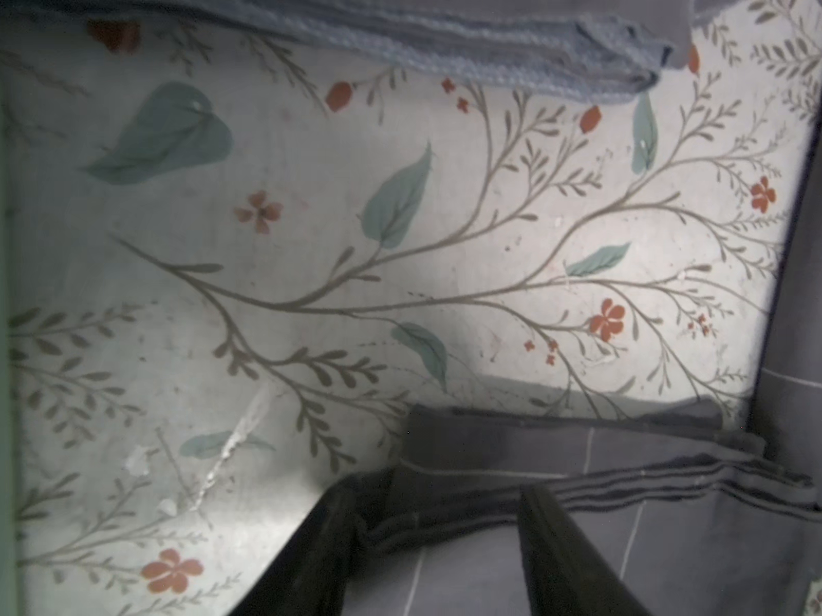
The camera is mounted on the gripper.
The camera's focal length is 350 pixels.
the grey cloth at pixel [584, 50] vertical displacement from gripper boresight, wrist camera ... up by 4.1 inches
fingers to the grey cloth at pixel [584, 50] forward along the approach axis ... 2.1 inches
the grey cloth at pixel [584, 50] side relative to gripper (left/right) ... right
